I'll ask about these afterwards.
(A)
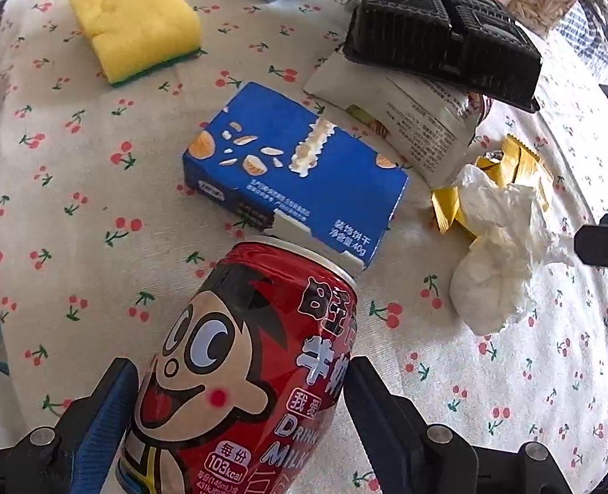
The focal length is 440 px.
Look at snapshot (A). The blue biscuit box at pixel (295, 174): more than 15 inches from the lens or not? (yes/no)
No

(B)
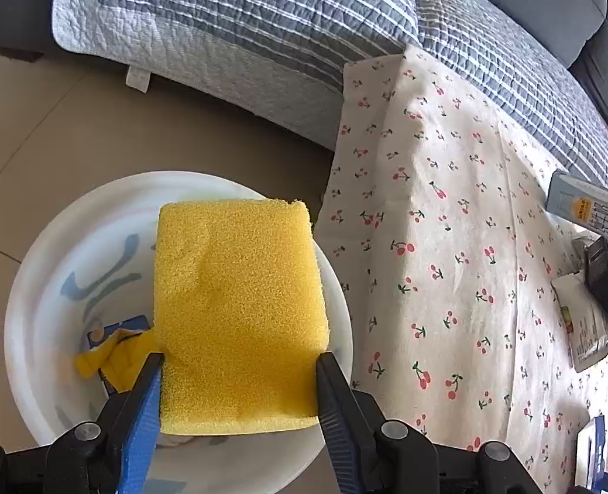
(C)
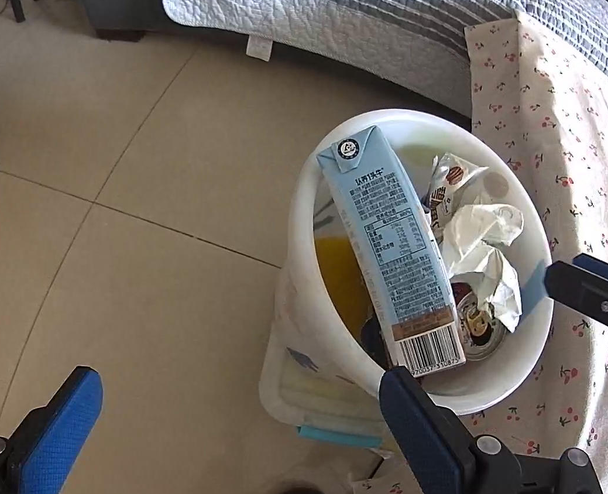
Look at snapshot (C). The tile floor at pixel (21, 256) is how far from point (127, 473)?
14.7 inches

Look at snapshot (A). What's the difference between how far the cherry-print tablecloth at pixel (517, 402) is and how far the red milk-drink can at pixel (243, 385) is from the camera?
3.6 inches

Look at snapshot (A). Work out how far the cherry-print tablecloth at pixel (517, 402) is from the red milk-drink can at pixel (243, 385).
7.0 inches

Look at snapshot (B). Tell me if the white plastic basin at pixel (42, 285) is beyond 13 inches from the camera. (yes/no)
No

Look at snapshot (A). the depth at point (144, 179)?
6.4 inches

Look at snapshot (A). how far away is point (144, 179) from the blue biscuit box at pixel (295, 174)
2.9 inches

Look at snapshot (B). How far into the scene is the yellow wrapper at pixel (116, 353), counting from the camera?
10.4 inches

